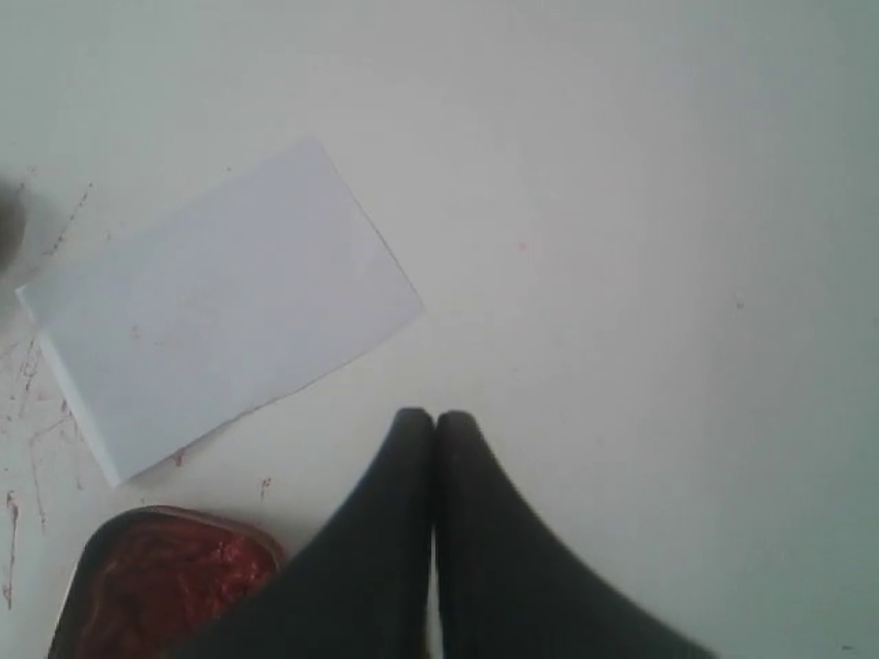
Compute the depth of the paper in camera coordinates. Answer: 12.3 inches
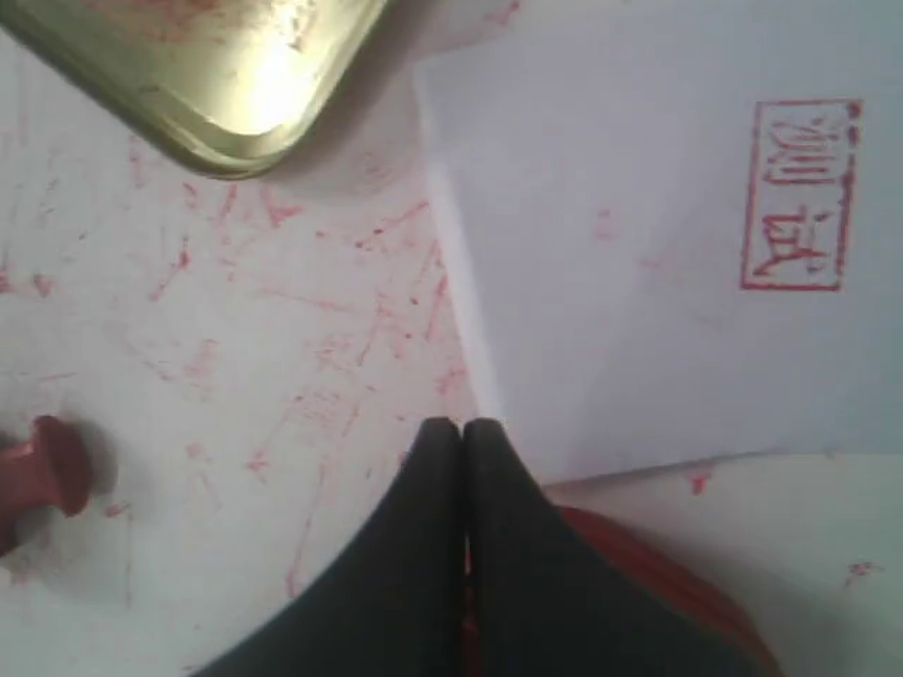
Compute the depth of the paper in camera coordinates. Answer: 6.2 inches
